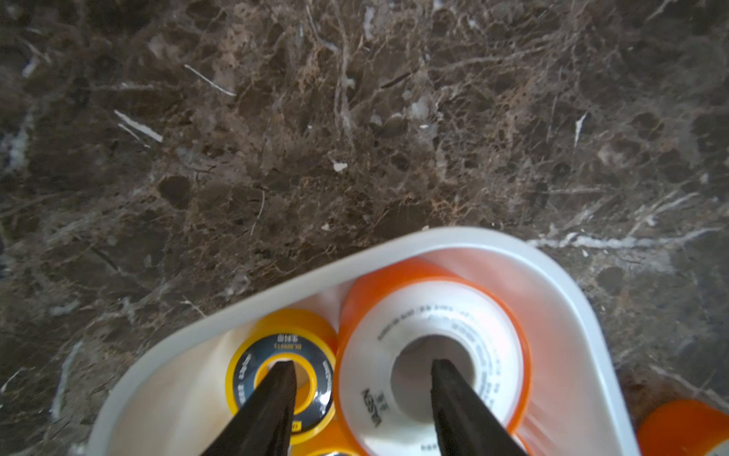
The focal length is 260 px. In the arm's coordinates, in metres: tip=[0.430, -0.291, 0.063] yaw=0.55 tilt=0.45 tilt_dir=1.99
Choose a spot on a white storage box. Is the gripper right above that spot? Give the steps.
White storage box: at (165, 412)
Going straight down, the gripper lands at: (361, 372)
Offset right in the image ≈ -0.071 m
Offset up in the image ≈ -0.010 m
Image right, in the arm's axes = (cos(yaw), sin(yaw)) = (cos(0.55), sin(0.55)) = (0.853, 0.523)
Image up, in the arm's axes = (-sin(yaw), cos(yaw)) = (-0.523, 0.853)
Move = offset right × image right + offset up × image up = -0.071 × (0.853, 0.523) + (-0.010) × (-0.523, 0.853) = (-0.055, -0.046) m
Goal = tip + move = (0.430, -0.291) + (-0.055, -0.046) = (0.375, -0.337) m
Distance to move = √((-0.055)² + (-0.046)²) = 0.072 m
Lined up (within 0.02 m)? 0.072 ≥ 0.02, so no
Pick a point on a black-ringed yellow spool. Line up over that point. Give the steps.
Black-ringed yellow spool: at (292, 334)
Going straight down, the gripper lands at: (361, 372)
Offset right in the image ≈ -0.031 m
Offset up in the image ≈ 0.003 m
Image right, in the arm's axes = (cos(yaw), sin(yaw)) = (cos(0.55), sin(0.55)) = (0.853, 0.523)
Image up, in the arm's axes = (-sin(yaw), cos(yaw)) = (-0.523, 0.853)
Move = offset right × image right + offset up × image up = -0.031 × (0.853, 0.523) + 0.003 × (-0.523, 0.853) = (-0.028, -0.014) m
Goal = tip + move = (0.430, -0.291) + (-0.028, -0.014) = (0.402, -0.305) m
Distance to move = √((-0.028)² + (-0.014)²) = 0.031 m
Lined up before the move (within 0.02 m)? 0.031 ≥ 0.02, so no
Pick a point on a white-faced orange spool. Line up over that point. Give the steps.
White-faced orange spool: at (418, 315)
Going straight down, the gripper lands at: (361, 372)
Offset right in the image ≈ 0.019 m
Offset up in the image ≈ 0.021 m
Image right, in the arm's axes = (cos(yaw), sin(yaw)) = (cos(0.55), sin(0.55)) = (0.853, 0.523)
Image up, in the arm's axes = (-sin(yaw), cos(yaw)) = (-0.523, 0.853)
Move = offset right × image right + offset up × image up = 0.019 × (0.853, 0.523) + 0.021 × (-0.523, 0.853) = (0.005, 0.028) m
Goal = tip + move = (0.430, -0.291) + (0.005, 0.028) = (0.435, -0.263) m
Distance to move = √(0.005² + 0.028²) = 0.028 m
Lined up before the move (within 0.02 m)? 0.028 ≥ 0.02, so no
